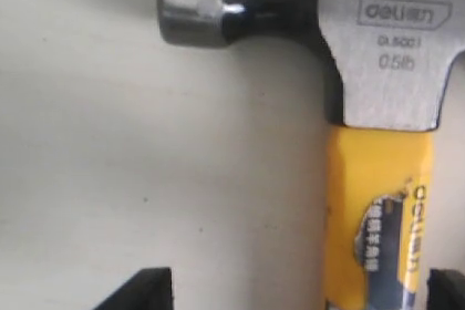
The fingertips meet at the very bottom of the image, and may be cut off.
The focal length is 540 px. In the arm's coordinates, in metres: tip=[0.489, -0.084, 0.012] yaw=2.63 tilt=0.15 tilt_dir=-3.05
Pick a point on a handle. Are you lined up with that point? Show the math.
Handle: pixel (379, 167)
Where the gripper would land: (291, 247)
Gap right in the picture ≈ 0.018 m
Gap up in the picture ≈ 0.027 m
Picture right, in the arm's axes = (cos(yaw), sin(yaw)) = (cos(2.63), sin(2.63)) = (-0.872, 0.490)
Picture up, in the arm's axes = (-sin(yaw), cos(yaw)) = (-0.490, -0.872)
Move = gap right × picture right + gap up × picture up = 0.018 × (-0.872, 0.490) + 0.027 × (-0.490, -0.872) = (-0.029, -0.015) m
Target = tip + move = (0.489, -0.084) + (-0.029, -0.015) = (0.460, -0.099) m
Length of the move = √((-0.029)² + (-0.015)²) = 0.033 m
Lined up (within 0.02 m)? 0.033 ≥ 0.02, so no
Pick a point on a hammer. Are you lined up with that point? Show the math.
Hammer: pixel (385, 21)
Where the gripper would land: (291, 247)
Gap right in the picture ≈ 0.018 m
Gap up in the picture ≈ 0.060 m
Picture right, in the arm's axes = (cos(yaw), sin(yaw)) = (cos(2.63), sin(2.63)) = (-0.872, 0.490)
Picture up, in the arm's axes = (-sin(yaw), cos(yaw)) = (-0.490, -0.872)
Move = gap right × picture right + gap up × picture up = 0.018 × (-0.872, 0.490) + 0.060 × (-0.490, -0.872) = (-0.045, -0.043) m
Target = tip + move = (0.489, -0.084) + (-0.045, -0.043) = (0.444, -0.127) m
Length of the move = √((-0.045)² + (-0.043)²) = 0.062 m
Lined up (within 0.02 m)? 0.062 ≥ 0.02, so no
